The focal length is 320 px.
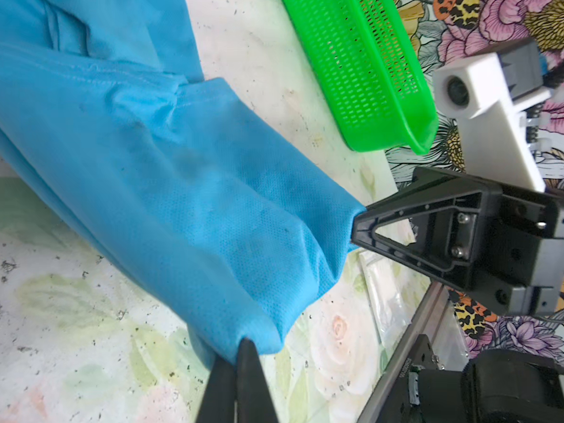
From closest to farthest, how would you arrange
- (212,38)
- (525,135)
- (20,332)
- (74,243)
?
(20,332)
(74,243)
(525,135)
(212,38)

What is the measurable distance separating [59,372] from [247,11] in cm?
39.4

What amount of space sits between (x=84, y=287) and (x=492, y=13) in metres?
0.737

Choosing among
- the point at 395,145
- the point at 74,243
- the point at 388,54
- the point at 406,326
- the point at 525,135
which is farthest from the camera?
the point at 388,54

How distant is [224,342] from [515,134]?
21.5 cm

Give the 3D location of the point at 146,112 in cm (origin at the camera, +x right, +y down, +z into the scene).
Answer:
(-9.2, -6.3, 20.2)

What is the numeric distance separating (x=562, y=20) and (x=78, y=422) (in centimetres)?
77.6

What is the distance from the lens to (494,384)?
396 millimetres

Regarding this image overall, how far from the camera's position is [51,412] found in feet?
0.502

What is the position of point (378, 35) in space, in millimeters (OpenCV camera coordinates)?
(181, -319, 621)

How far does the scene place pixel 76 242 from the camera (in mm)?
176

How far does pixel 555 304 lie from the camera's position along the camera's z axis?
213 mm

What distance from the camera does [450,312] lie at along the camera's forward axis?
703mm

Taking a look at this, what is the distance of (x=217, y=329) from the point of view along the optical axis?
95mm

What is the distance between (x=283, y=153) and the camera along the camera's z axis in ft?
0.747

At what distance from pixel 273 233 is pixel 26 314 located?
0.131m

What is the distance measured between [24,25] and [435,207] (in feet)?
0.909

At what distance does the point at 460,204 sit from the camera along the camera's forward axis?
221mm

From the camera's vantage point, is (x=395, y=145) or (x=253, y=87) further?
(x=395, y=145)

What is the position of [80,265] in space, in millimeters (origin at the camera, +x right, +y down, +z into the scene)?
(-117, 29, 175)

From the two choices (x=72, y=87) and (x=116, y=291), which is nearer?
(x=72, y=87)

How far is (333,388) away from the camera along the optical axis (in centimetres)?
34.3
